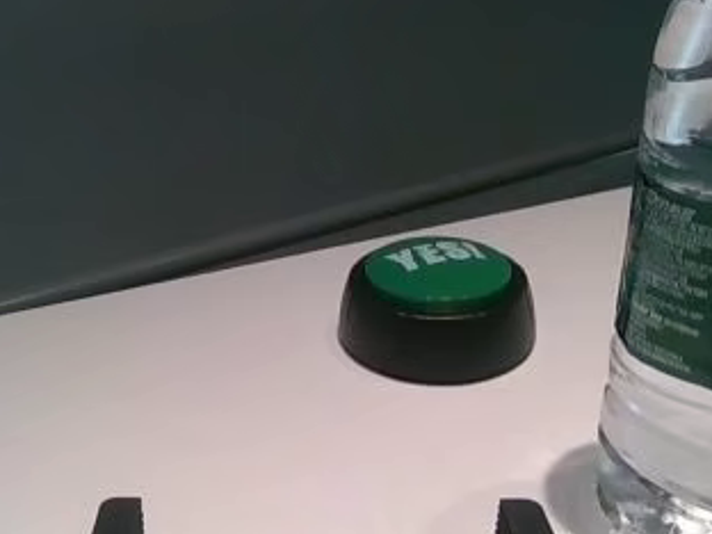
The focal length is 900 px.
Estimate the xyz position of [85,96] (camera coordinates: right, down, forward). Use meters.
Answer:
(-0.209, -0.131, 0.677)

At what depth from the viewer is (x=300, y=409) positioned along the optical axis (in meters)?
0.350

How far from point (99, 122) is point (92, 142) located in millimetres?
17

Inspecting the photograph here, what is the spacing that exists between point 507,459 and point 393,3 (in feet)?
1.813

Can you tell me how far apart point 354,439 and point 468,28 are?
591 millimetres

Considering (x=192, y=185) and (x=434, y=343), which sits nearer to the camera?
(x=434, y=343)

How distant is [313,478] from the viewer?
31.3 cm

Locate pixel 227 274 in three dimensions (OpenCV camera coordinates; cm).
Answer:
(-6.7, 0.4, 45.6)

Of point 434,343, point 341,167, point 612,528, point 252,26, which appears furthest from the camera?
point 341,167

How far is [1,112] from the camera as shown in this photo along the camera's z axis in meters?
0.652

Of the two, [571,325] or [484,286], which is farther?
[571,325]

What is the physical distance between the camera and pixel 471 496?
1.000 feet

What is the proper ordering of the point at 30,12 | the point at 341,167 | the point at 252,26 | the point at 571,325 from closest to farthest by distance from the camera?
the point at 571,325
the point at 30,12
the point at 252,26
the point at 341,167

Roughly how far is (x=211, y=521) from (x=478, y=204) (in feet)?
2.293

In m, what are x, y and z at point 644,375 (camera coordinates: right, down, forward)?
(0.081, 0.031, 0.259)

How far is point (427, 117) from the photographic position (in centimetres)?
86.0

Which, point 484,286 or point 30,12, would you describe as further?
point 30,12

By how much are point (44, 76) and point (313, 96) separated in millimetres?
234

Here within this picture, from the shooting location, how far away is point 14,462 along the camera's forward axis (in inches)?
12.58

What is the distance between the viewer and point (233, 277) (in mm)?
454

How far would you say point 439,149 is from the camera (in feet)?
2.902

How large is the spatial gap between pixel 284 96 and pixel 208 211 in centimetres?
11.8

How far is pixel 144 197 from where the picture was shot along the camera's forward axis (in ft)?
2.416
